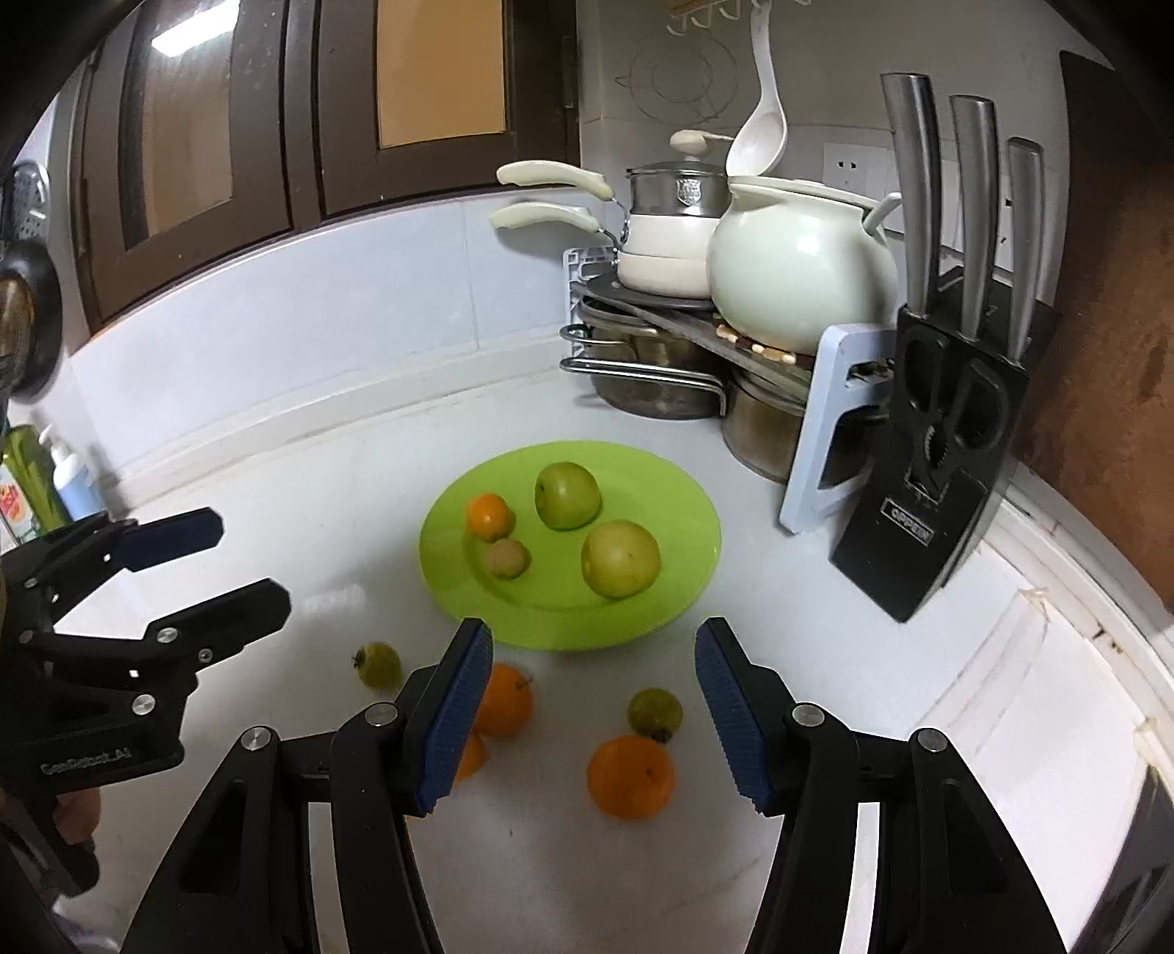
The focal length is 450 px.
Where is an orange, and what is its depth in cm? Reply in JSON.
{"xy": [629, 770], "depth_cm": 17.7}
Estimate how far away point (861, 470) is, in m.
0.37
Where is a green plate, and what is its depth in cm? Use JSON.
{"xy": [548, 607], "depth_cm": 28.6}
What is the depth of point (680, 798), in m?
0.19
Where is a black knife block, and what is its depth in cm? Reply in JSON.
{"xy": [907, 538], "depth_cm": 24.9}
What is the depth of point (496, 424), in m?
0.49
